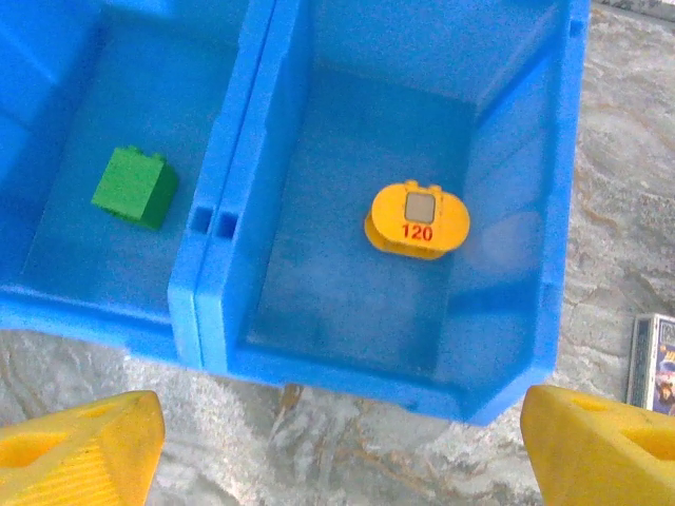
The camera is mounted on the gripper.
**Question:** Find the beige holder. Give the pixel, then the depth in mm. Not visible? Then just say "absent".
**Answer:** absent

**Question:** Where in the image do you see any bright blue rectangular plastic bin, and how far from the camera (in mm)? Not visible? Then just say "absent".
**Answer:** (226, 158), 175 millimeters

